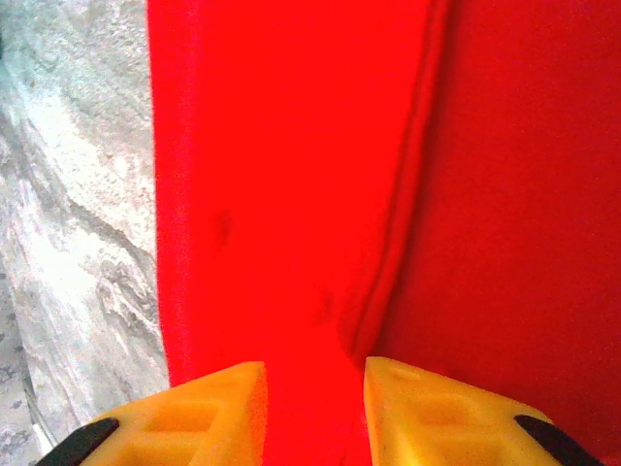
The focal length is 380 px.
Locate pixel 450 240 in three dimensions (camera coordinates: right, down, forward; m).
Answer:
(0.030, 0.001, 0.082)

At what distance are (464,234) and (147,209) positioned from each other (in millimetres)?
140

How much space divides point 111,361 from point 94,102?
0.170 meters

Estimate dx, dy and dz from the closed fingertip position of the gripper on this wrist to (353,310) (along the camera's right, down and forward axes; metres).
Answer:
(0.010, -0.015, 0.007)

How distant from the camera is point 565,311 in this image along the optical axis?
0.070 meters

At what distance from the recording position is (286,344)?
0.120 m

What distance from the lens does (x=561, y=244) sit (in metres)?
0.068

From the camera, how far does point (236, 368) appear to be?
0.280ft

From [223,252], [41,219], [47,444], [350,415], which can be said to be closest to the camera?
[350,415]

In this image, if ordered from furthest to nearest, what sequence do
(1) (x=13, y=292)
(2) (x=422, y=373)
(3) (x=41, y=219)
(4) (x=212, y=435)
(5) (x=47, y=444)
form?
(5) (x=47, y=444), (1) (x=13, y=292), (3) (x=41, y=219), (2) (x=422, y=373), (4) (x=212, y=435)

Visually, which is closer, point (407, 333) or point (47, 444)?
point (407, 333)

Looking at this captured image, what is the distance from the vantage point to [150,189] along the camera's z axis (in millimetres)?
164

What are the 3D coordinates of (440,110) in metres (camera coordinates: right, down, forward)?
(0.026, -0.025, 0.077)

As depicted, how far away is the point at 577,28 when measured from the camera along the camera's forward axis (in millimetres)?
60

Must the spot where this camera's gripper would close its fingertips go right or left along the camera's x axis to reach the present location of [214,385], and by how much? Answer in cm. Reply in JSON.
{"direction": "left", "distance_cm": 2.1}

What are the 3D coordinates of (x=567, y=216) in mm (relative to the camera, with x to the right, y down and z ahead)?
(45, -3, 67)

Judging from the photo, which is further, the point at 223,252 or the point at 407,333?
the point at 223,252

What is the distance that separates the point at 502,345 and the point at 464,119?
0.155 feet

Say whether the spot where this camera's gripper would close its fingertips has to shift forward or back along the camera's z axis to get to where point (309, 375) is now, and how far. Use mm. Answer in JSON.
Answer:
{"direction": "forward", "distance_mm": 23}

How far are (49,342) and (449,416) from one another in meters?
0.415

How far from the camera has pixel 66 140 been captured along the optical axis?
0.716ft

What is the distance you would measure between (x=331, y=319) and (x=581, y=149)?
0.069 m

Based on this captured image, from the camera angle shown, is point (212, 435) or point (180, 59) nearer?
point (212, 435)

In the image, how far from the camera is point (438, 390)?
7.3 centimetres

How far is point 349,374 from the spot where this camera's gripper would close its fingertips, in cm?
1.7

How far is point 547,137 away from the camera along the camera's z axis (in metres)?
0.066
